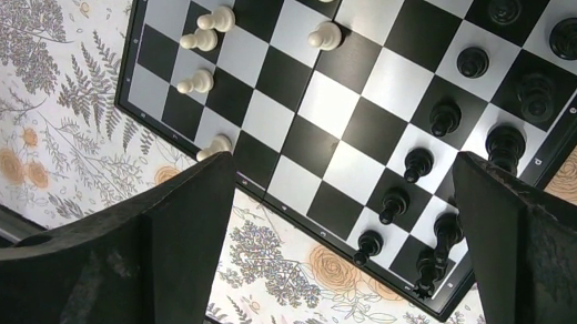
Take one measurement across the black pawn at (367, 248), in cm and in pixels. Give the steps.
Real span ≈ 2.3 cm
Endpoints: (362, 266), (374, 231)
Apparent span = sqrt((374 - 362)^2 + (266 - 231)^2) = 37 px
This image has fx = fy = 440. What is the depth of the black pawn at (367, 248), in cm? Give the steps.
Depth = focal length * real span / apparent span = 440 * 2.3 / 37 = 27.4 cm
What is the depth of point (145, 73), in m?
0.311
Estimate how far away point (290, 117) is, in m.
0.273
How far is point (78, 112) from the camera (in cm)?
37.5
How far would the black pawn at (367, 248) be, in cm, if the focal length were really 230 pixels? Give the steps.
Depth = focal length * real span / apparent span = 230 * 2.3 / 37 = 14.3 cm
